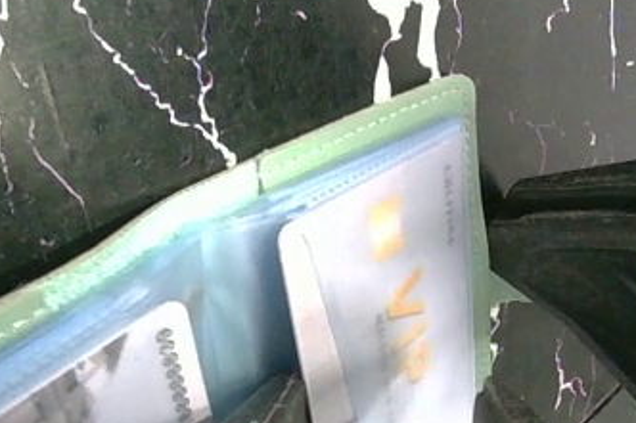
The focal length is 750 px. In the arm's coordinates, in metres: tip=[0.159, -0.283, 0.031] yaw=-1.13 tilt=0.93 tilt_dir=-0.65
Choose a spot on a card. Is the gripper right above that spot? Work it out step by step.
Card: pixel (376, 263)
Spot straight below the gripper: (366, 381)
Offset right in the image ≈ 0.005 m
Offset up in the image ≈ 0.024 m
Image right, in the arm's axes = (cos(yaw), sin(yaw)) = (cos(-1.13), sin(-1.13)) = (0.427, -0.904)
Image up, in the arm's axes = (-sin(yaw), cos(yaw)) = (0.904, 0.427)
Move = offset right × image right + offset up × image up = 0.005 × (0.427, -0.904) + 0.024 × (0.904, 0.427) = (0.024, 0.006) m
Goal = tip + move = (0.159, -0.283) + (0.024, 0.006) = (0.183, -0.277) m
Distance to move = √(0.024² + 0.006²) = 0.025 m
Lined up (within 0.02 m)? 0.025 ≥ 0.02, so no
